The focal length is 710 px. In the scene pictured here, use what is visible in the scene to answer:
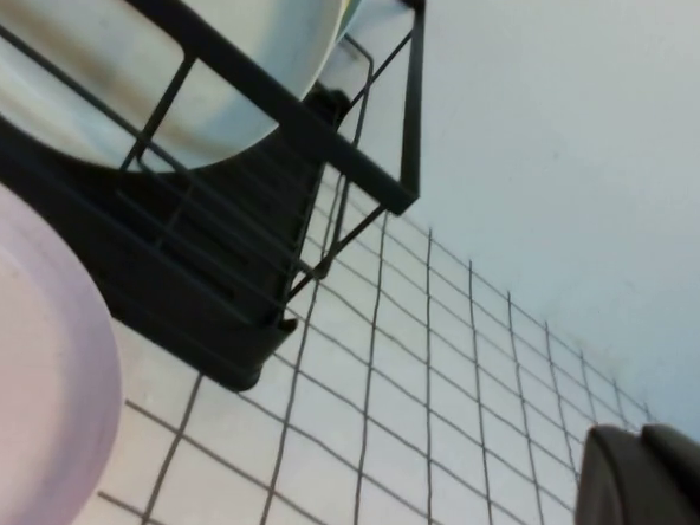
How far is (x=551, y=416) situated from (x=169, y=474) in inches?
14.64

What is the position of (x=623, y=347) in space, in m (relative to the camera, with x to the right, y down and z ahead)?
(0.266, 0.082, 0.699)

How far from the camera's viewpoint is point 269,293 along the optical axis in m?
0.38

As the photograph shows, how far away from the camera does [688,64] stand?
0.53 m

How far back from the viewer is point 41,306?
0.30 m

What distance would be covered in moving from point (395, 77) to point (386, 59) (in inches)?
0.60

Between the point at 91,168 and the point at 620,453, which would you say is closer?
the point at 620,453

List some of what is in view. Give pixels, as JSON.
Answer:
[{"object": "rack", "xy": [247, 224]}]

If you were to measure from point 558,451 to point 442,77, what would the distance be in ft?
0.99

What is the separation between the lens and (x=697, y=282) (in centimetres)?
64.8

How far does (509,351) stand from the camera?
1.971 ft

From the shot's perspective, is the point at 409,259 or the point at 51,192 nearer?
the point at 51,192

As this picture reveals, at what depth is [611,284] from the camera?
0.66m

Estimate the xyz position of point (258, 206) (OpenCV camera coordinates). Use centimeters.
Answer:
(-5.6, -3.4, 43.7)

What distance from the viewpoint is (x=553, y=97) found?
0.56 m

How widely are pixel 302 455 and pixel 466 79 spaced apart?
1.082 feet

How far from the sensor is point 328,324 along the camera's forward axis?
1.470ft

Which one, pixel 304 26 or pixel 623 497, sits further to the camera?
pixel 304 26
